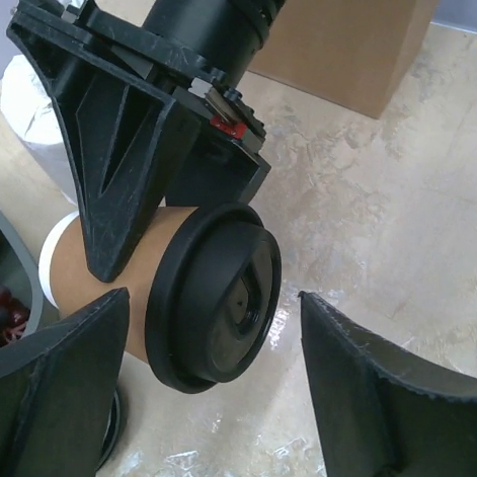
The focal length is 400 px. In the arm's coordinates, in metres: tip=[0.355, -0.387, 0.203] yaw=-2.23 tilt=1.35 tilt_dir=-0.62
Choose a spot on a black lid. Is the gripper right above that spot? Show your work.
Black lid: at (216, 287)
Going straight down, the gripper lands at: (214, 303)
Error right in the picture ≈ 0.001 m
Error up in the picture ≈ 0.006 m
Picture right, in the arm's axes = (cos(yaw), sin(yaw)) = (cos(-2.23), sin(-2.23)) = (-0.612, -0.790)
Picture up, in the arm's axes = (-sin(yaw), cos(yaw)) = (0.790, -0.612)
Move = error right × picture right + error up × picture up = 0.001 × (-0.612, -0.790) + 0.006 × (0.790, -0.612) = (0.004, -0.004) m
New position = tip + move = (0.355, -0.387) + (0.004, -0.004) = (0.359, -0.391) m
Distance to move = √(0.004² + (-0.004)²) = 0.006 m
Lined up (within 0.02 m)? 0.006 < 0.02, so yes
